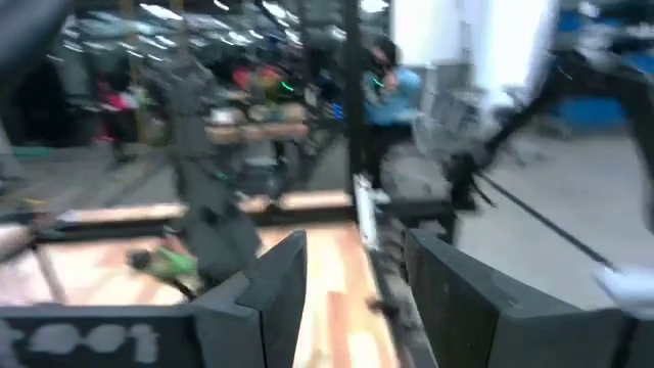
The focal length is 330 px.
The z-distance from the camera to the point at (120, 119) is 384.3 cm.
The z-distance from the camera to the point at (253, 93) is 224.4 cm.
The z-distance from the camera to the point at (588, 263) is 194.3 cm.
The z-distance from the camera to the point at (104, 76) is 384.0 cm.
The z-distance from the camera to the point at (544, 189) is 296.2 cm.
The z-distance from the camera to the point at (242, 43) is 351.0 cm.
